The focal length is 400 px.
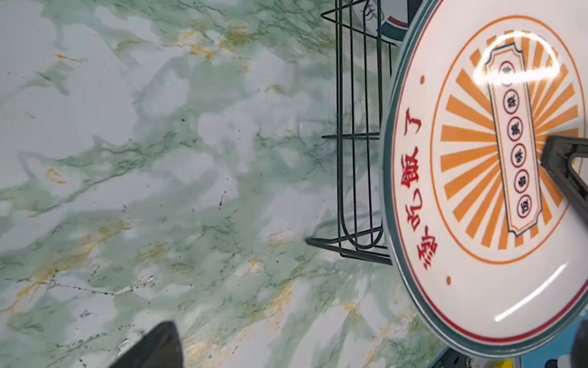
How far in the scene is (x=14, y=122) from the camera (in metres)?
0.274

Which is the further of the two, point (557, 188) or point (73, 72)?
point (73, 72)

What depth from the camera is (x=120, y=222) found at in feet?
1.037

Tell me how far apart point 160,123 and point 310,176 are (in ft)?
0.531

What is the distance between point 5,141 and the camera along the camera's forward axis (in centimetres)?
27.2

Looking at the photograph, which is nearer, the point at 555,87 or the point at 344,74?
the point at 555,87

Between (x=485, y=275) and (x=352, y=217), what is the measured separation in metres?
0.301

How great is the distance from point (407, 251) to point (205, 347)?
260 millimetres

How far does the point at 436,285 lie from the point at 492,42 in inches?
3.90

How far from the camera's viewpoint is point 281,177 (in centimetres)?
40.9

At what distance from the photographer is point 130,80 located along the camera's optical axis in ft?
1.028

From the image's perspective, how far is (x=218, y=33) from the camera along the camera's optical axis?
0.356 metres

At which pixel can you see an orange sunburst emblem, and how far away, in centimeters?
(490, 163), 17.1 centimeters

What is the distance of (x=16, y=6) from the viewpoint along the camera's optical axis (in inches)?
10.58

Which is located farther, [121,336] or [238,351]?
[238,351]

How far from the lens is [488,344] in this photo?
0.578 feet

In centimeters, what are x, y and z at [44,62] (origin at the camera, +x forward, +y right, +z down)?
(28.0, -15.5, -7.5)

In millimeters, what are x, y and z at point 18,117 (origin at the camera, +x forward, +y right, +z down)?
(275, -163, -41)
